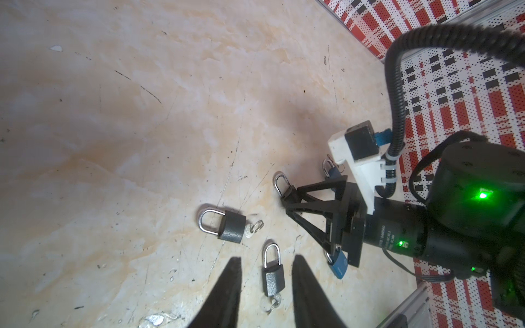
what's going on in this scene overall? Several padlocks lie on a scuffed, light brown surface, and a black robot gripper is down among them. Dark fingers poke in at the bottom edge, and a red and white patterned material fills the right side behind the arm.
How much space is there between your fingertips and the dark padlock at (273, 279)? From the fingertips, the distance to the dark padlock at (273, 279) comes to 0.182 metres.
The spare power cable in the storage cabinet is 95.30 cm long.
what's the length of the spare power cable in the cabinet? The spare power cable is 95.30 cm long.
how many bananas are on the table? There are zero bananas on the table.
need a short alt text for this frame A black robot gripper reaches in from the right over padlocks scattered on a worn, light brown surface.
